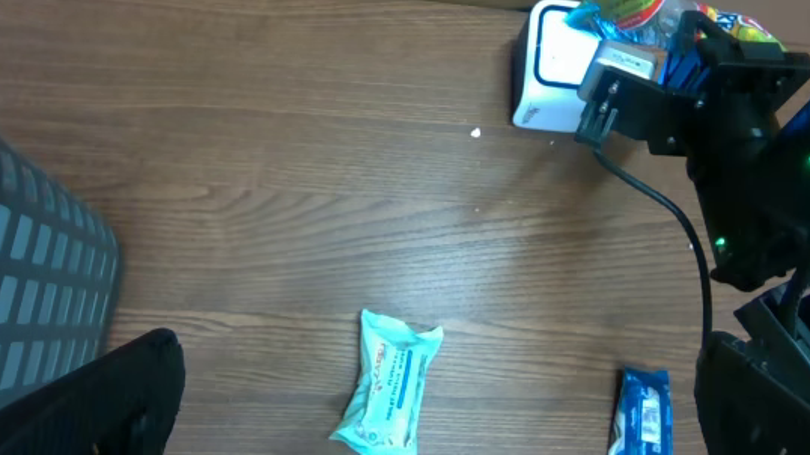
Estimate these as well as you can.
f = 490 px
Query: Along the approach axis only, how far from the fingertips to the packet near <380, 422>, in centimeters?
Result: 21.6 centimeters
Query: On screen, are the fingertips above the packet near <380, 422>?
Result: yes
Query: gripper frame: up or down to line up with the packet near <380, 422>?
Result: down
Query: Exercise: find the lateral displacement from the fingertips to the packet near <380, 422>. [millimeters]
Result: 46 millimeters to the left
